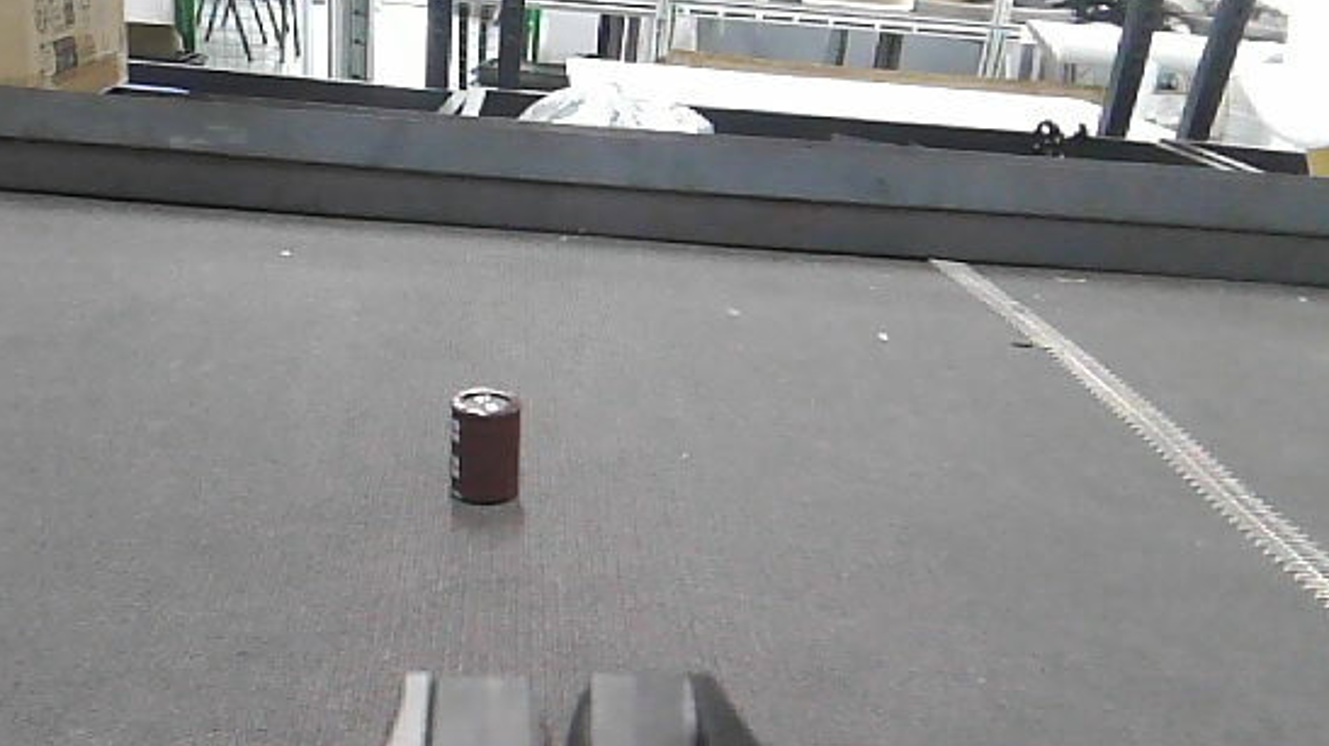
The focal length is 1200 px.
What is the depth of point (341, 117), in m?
0.882
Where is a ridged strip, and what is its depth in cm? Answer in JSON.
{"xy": [1143, 419], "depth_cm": 65.1}
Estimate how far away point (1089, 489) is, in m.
0.561
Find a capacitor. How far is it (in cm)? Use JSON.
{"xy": [484, 448], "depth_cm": 48.9}
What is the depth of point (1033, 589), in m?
0.469
